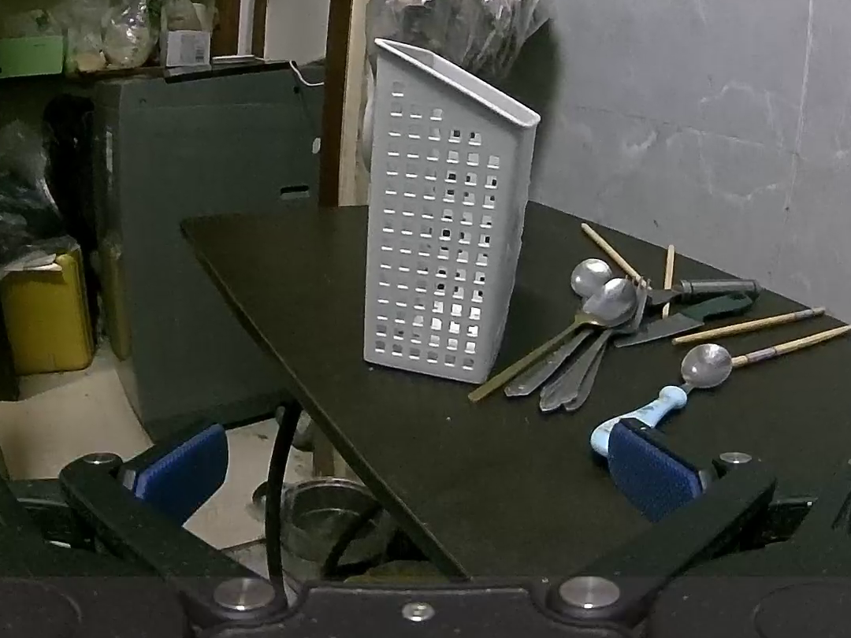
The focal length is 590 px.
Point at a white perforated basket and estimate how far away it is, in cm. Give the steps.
Location: (452, 145)
Edge pixels: (369, 208), (523, 216)
Size in the image = √((523 - 369)² + (216 - 208)²) = 154 px
True size ≈ 7.7 cm
Distance = focal length · true size / size in the image = 590 · 7.7 / 154 = 29.5 cm
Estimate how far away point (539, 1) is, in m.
0.638
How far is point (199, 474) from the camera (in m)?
0.120
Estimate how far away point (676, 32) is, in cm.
57.6
